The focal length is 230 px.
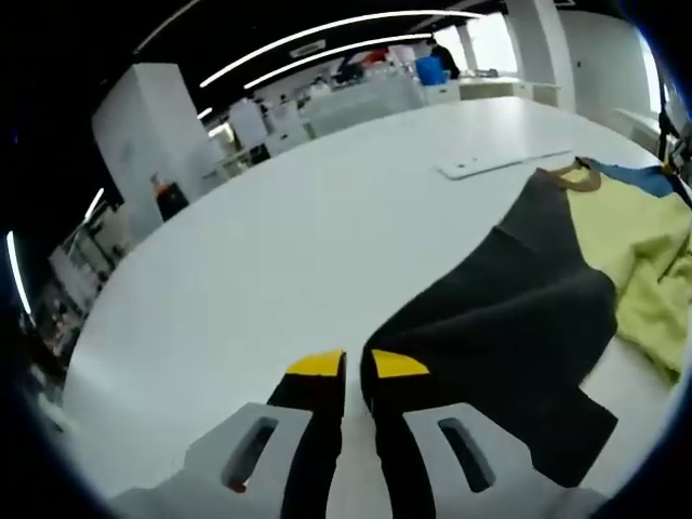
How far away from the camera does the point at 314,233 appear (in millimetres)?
276

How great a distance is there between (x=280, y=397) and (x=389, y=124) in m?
0.72

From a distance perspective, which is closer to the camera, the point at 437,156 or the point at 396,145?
the point at 437,156

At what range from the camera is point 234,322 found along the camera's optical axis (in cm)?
20.4

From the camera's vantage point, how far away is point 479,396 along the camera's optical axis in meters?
0.09

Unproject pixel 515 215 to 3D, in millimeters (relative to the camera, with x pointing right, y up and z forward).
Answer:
(157, 38, 185)

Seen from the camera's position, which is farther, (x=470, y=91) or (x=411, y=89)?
(x=470, y=91)

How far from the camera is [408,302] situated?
160mm

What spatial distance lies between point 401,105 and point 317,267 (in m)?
0.83

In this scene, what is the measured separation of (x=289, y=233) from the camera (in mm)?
297

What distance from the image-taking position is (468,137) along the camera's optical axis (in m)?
0.37

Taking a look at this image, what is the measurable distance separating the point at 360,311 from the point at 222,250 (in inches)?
11.20

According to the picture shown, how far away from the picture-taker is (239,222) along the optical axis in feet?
1.32

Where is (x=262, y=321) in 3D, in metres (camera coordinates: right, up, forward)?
(-0.086, -0.062, 0.194)

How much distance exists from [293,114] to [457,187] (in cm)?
199.0

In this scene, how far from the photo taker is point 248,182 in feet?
2.11

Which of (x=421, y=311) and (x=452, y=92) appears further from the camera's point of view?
(x=452, y=92)

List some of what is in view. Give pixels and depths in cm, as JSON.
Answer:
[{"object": "white table", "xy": [270, 249], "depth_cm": 28.2}, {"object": "flat white strip", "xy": [503, 162], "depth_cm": 26.6}, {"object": "garment", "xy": [540, 314], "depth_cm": 10.7}]
